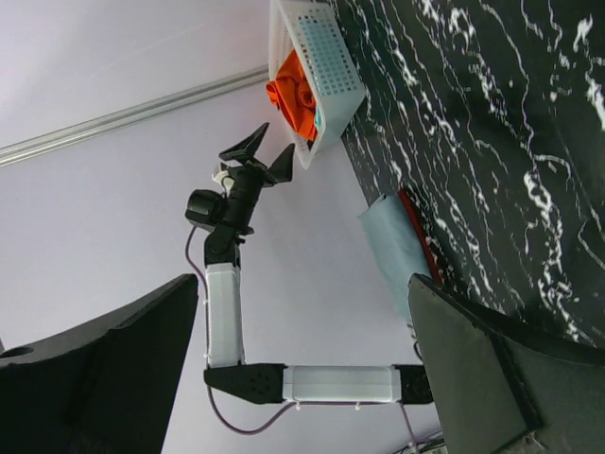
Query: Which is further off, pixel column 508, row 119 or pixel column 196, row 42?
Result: pixel column 196, row 42
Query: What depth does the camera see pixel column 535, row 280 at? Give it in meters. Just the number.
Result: 0.424
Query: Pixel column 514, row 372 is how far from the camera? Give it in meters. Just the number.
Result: 0.073
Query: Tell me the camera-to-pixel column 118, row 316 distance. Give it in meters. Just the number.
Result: 0.096
